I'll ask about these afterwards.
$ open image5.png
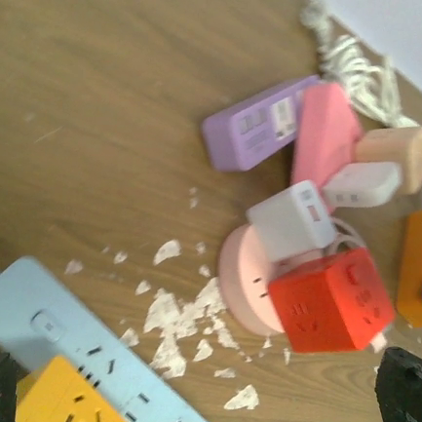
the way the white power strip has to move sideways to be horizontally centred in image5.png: right.
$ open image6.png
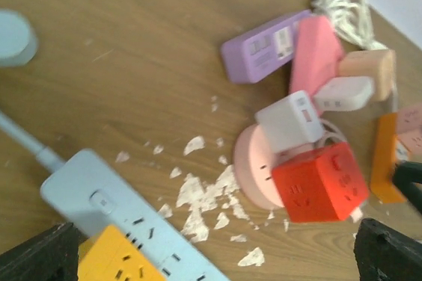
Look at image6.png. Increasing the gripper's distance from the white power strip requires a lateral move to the right.
